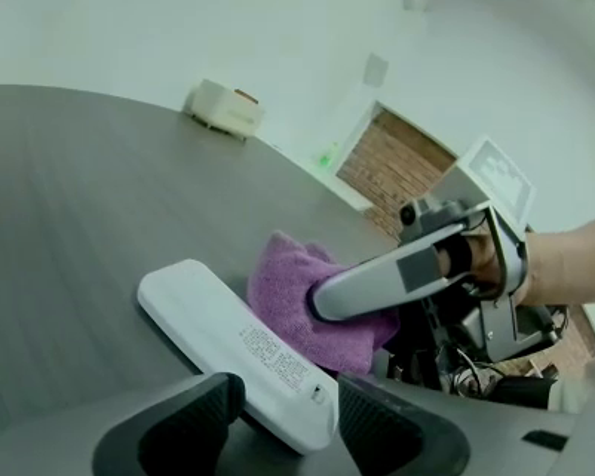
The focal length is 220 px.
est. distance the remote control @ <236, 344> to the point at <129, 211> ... 15 centimetres.
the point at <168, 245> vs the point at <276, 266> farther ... The point at <168, 245>.
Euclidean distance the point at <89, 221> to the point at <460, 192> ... 26 centimetres.
